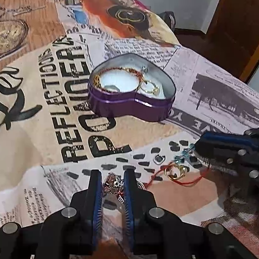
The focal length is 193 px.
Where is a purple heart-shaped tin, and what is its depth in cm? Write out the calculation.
Location: (132, 105)
Edge pixels: (88, 81), (176, 91)
Apparent size = √((176 - 88)² + (91 - 81)²) = 89 px
Physical size ≈ 10.0 cm
Distance from the camera = focal length · physical size / apparent size = 193 · 10.0 / 89 = 21.7 cm
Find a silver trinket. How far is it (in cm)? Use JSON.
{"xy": [113, 184], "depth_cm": 15.5}
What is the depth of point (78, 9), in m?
0.574
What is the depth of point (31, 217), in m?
0.121
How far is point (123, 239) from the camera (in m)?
0.120
